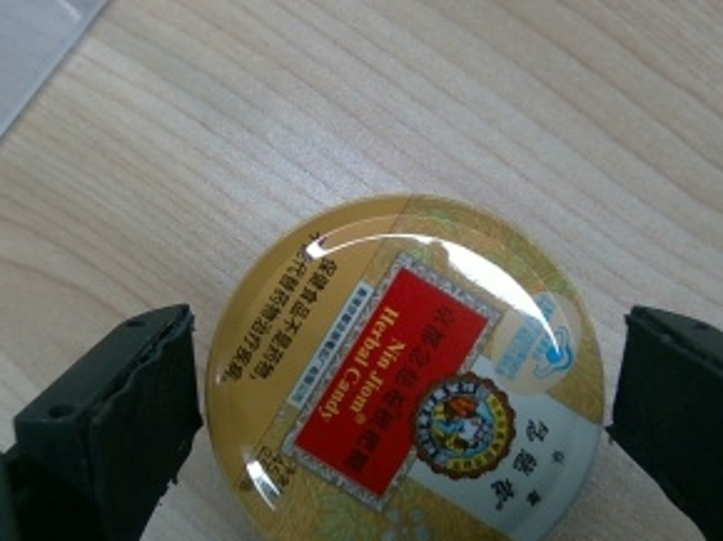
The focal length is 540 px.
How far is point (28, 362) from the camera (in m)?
0.12
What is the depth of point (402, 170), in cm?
12.1
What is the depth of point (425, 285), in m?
0.08
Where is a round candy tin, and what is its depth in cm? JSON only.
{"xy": [405, 395], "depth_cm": 8.2}
